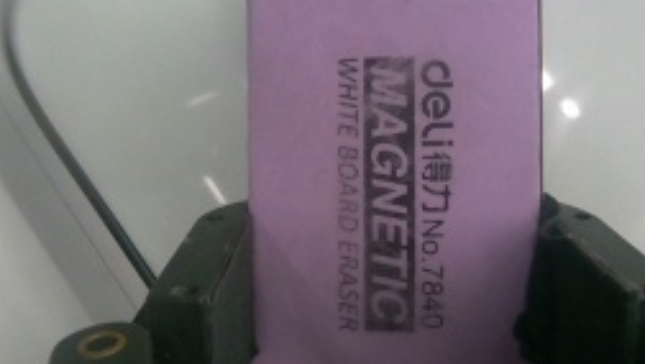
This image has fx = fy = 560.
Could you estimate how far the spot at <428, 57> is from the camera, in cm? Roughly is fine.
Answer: 8 centimeters.
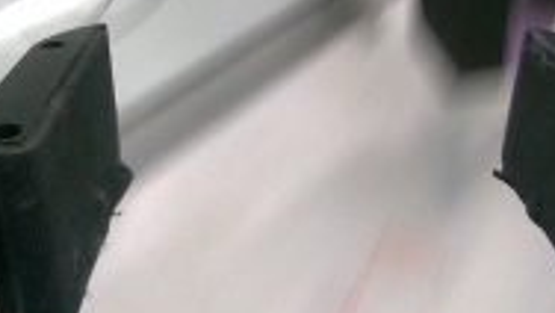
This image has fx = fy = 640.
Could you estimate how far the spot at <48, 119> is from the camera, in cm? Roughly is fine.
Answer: 8 centimeters.
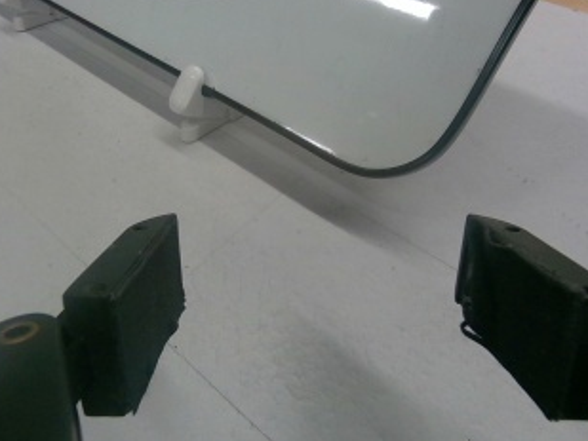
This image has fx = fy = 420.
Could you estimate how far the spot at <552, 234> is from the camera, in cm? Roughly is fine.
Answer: 18 centimeters.
